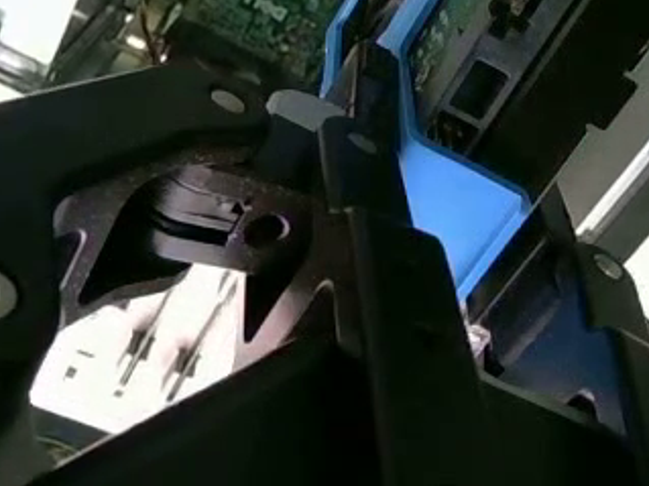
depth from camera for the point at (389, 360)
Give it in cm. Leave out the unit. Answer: 8
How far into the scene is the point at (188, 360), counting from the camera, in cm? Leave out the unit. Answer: 60
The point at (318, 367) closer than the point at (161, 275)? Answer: Yes
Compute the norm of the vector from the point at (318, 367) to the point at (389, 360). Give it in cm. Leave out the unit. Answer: 1
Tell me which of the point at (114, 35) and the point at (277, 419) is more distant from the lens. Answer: point at (114, 35)
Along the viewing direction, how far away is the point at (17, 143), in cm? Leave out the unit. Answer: 9
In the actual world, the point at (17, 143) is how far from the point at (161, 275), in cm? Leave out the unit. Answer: 3
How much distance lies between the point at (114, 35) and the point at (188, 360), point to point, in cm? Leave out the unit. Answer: 26
